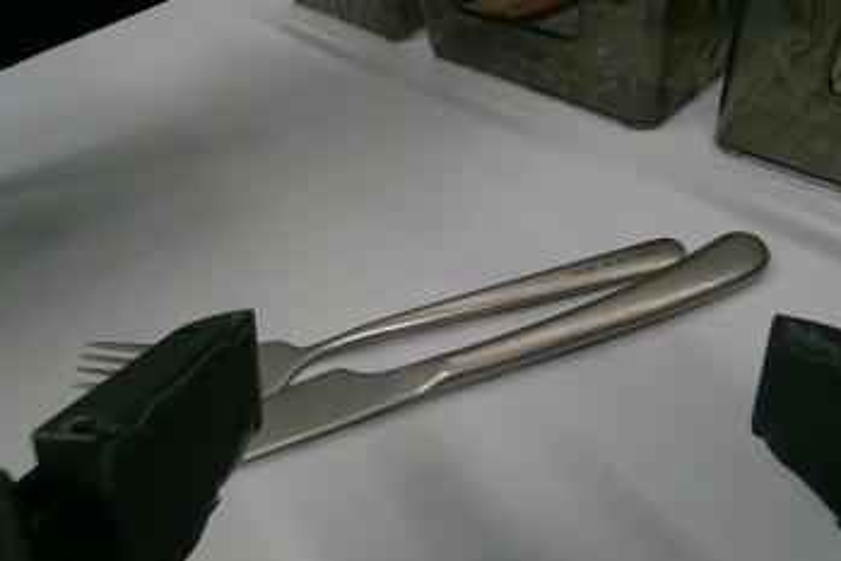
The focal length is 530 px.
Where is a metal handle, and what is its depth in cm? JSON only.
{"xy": [728, 263], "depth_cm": 15.8}
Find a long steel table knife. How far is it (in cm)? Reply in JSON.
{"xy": [345, 396], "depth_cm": 15.9}
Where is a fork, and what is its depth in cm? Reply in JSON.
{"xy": [601, 270], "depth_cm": 17.0}
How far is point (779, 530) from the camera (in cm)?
11.4
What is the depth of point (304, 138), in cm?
27.2
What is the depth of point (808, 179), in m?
0.18
